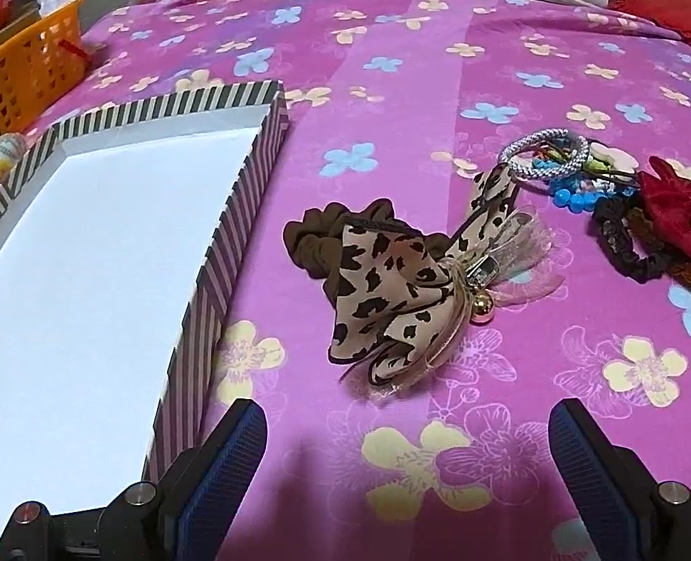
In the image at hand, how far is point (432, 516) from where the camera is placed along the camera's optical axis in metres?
0.136

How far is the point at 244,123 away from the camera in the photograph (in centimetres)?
30.5

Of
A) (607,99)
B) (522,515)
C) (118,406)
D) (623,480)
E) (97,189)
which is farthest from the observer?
(607,99)

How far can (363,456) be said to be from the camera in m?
0.154

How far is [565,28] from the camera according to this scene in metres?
0.444

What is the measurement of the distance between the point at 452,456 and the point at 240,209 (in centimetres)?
14.9

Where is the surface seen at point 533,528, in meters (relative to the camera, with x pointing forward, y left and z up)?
(0.127, -0.064, -0.089)

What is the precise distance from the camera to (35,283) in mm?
234

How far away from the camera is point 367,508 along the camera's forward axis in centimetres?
14.1

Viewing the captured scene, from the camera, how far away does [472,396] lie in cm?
16.5

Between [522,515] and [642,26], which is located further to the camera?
[642,26]

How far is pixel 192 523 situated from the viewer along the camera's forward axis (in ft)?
0.225

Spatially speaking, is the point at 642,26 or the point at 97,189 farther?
the point at 642,26

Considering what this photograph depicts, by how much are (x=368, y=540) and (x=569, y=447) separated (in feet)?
0.278

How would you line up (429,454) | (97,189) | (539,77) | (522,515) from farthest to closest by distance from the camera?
(539,77) → (97,189) → (429,454) → (522,515)

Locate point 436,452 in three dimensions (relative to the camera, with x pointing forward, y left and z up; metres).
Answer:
(0.152, -0.033, -0.065)

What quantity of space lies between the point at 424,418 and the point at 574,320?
85 mm

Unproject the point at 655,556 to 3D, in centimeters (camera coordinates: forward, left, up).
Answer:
(4.7, -4.8, -4.6)

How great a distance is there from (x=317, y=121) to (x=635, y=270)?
0.240 meters

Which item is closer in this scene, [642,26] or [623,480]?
[623,480]

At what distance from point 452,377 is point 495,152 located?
0.552 ft

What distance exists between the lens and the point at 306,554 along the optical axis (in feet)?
0.433

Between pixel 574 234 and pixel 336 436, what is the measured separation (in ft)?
0.538
